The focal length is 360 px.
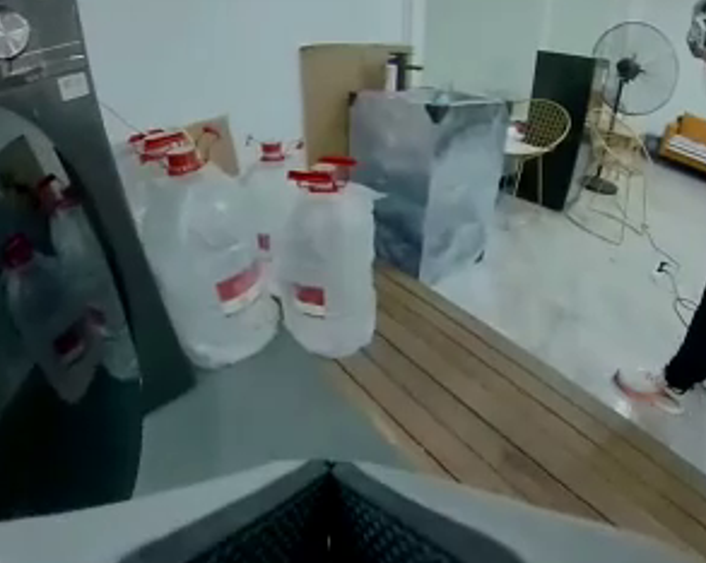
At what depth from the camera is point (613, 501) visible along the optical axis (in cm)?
67.3

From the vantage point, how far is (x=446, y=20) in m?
1.776

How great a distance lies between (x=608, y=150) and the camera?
2860mm

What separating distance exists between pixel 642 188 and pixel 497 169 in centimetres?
258.7

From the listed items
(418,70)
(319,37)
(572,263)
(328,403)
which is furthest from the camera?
(572,263)

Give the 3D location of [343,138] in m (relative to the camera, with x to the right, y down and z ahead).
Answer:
(-0.041, -0.651, 1.593)

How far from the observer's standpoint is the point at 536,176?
7.750ft

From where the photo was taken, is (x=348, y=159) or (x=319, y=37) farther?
(x=319, y=37)

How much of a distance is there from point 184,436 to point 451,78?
224.8 cm

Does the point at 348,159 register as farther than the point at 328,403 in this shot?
Yes

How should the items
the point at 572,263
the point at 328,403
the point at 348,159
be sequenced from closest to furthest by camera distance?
1. the point at 328,403
2. the point at 348,159
3. the point at 572,263

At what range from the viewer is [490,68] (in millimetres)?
2206

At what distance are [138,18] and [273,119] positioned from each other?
625 millimetres

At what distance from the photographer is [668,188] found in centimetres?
305.0

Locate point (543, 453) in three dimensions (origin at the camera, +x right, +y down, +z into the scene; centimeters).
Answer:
(46.8, 41.9, 79.1)

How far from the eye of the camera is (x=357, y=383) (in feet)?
3.154

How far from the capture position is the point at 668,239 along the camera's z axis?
2144 millimetres

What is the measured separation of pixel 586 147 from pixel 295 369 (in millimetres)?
2531

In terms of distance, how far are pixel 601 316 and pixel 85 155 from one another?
188.5 cm

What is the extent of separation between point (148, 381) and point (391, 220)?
115.8 centimetres

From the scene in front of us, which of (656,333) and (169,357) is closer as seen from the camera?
(169,357)

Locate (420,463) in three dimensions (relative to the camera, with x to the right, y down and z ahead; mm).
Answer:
(154, 409, 766)

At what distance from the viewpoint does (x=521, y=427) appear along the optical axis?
86.3 cm
